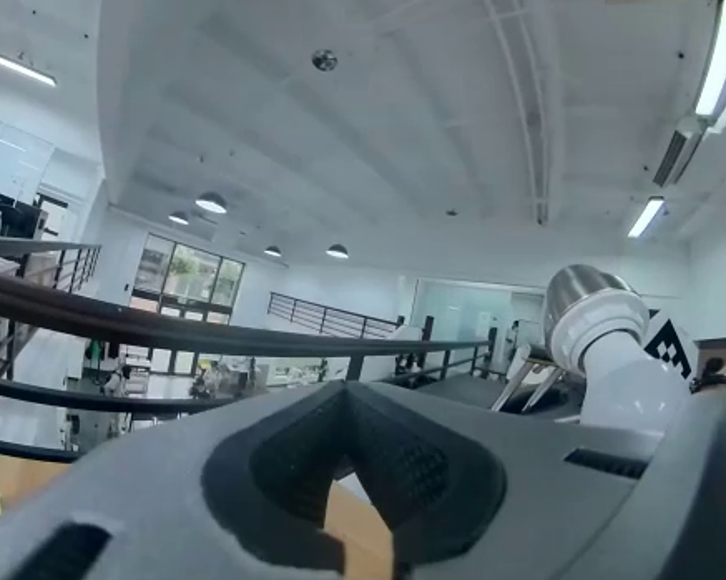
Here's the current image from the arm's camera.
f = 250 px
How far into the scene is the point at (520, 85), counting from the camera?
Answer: about 1.83m
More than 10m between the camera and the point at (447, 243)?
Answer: nope
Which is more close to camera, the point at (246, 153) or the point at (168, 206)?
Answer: the point at (246, 153)
